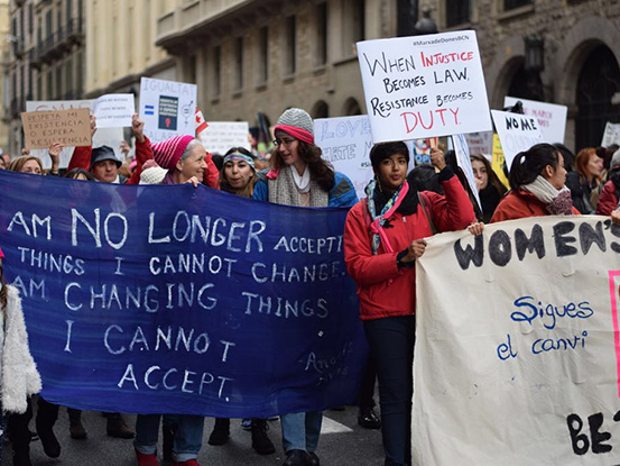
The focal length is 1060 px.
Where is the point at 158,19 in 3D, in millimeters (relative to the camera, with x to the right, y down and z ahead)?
(-5767, -8118, 40323)

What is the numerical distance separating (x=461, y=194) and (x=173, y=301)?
165 centimetres

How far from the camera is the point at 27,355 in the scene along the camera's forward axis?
515 cm

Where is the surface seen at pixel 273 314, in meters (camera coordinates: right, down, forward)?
(-0.20, 0.45, 5.85)

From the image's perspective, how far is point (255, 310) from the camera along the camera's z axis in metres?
5.80

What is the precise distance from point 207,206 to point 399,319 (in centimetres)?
126

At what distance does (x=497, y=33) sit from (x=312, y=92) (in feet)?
31.2

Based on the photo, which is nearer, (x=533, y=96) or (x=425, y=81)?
(x=425, y=81)

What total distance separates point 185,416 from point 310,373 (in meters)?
0.75

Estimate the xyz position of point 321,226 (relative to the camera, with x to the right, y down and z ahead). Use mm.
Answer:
(64, -39, 6050)

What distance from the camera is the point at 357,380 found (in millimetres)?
6173

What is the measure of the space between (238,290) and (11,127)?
74200 mm

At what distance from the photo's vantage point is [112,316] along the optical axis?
18.3 feet

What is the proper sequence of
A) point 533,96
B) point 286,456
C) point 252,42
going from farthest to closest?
point 252,42 > point 533,96 > point 286,456

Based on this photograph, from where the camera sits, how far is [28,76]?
71.2 m

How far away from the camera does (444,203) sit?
532 cm

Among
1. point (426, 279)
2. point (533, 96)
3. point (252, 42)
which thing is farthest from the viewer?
point (252, 42)

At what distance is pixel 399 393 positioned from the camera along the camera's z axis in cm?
515

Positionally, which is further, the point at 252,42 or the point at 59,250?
the point at 252,42

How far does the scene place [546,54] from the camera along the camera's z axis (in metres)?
18.9

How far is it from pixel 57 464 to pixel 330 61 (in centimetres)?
2265

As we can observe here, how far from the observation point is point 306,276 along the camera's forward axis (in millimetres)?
5973
